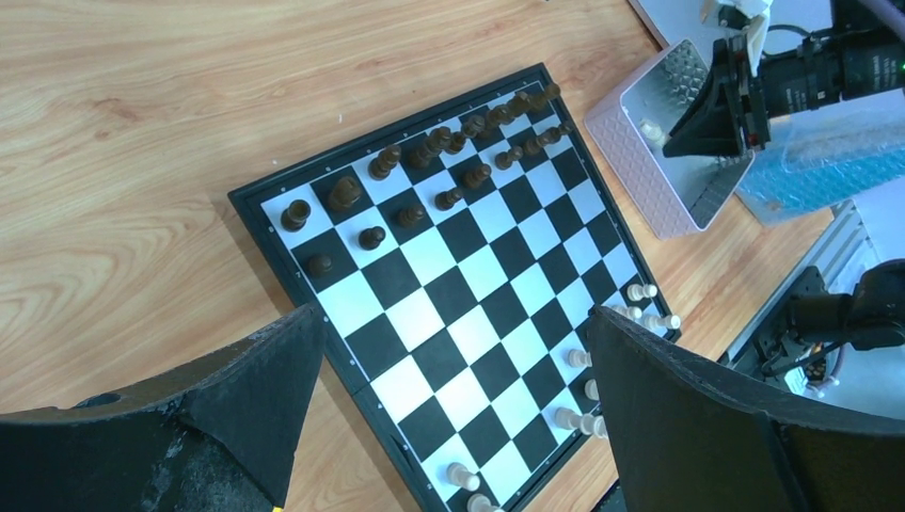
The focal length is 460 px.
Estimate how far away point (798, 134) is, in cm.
55.5
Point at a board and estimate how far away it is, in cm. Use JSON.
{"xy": [470, 272], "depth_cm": 37.6}
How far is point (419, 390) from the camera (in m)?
0.341
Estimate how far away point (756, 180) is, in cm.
58.0
